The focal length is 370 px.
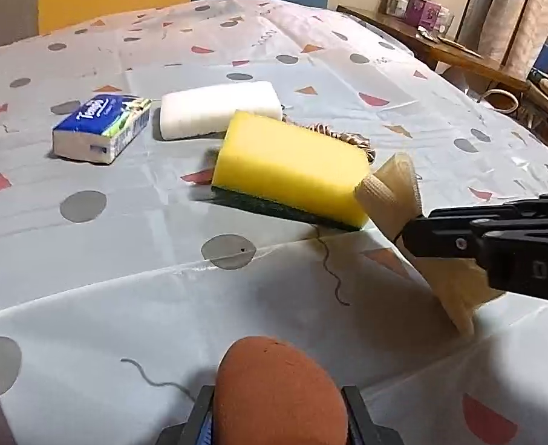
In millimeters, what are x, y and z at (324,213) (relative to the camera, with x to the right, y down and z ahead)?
(32, -6, 234)

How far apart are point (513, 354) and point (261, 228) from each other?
0.566ft

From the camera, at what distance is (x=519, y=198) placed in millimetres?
336

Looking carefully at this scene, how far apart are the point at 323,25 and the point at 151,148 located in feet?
1.467

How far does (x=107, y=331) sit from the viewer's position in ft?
0.497

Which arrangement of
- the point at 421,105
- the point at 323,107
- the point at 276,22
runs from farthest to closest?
the point at 276,22
the point at 421,105
the point at 323,107

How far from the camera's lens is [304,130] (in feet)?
0.877

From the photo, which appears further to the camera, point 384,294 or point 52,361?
point 384,294

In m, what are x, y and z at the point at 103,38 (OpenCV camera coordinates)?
(-0.290, -0.337, 0.548)

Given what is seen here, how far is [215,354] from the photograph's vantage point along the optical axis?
0.153 metres

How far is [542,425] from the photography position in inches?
5.59

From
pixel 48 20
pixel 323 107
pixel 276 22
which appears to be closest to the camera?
pixel 323 107

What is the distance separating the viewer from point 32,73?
1.358 feet

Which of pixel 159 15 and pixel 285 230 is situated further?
pixel 159 15

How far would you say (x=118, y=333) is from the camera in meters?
0.152

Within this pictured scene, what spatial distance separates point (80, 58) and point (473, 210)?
0.543 meters

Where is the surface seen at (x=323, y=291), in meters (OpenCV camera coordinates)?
(0.026, 0.036, 0.193)

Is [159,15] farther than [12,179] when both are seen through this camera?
Yes

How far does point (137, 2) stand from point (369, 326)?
0.926 metres

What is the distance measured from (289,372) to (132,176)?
0.192 meters

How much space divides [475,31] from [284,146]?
171.7cm

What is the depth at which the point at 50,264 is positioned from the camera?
0.174 metres

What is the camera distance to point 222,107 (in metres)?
0.294
